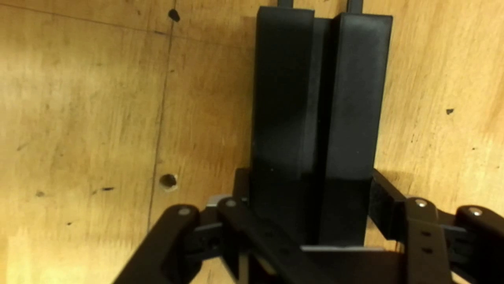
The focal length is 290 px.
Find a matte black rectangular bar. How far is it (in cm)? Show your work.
Position in the image: (363, 38)
Edge pixels: (329, 127), (377, 131)
Span in pixels = sqrt((377 - 329)^2 + (131 - 127)^2) = 48 px
True span: about 2.4 cm
Depth = focal length * true span / span in pixels = 290 * 2.4 / 48 = 14.5 cm
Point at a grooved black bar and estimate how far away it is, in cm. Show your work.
Position in the image: (278, 184)
Edge pixels: (254, 123), (304, 125)
Span in pixels = sqrt((304 - 254)^2 + (125 - 123)^2) = 50 px
True span: about 2.5 cm
Depth = focal length * true span / span in pixels = 290 * 2.5 / 50 = 14.5 cm
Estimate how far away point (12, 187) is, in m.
0.16
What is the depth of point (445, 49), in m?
0.16
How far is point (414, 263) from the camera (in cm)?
8.0
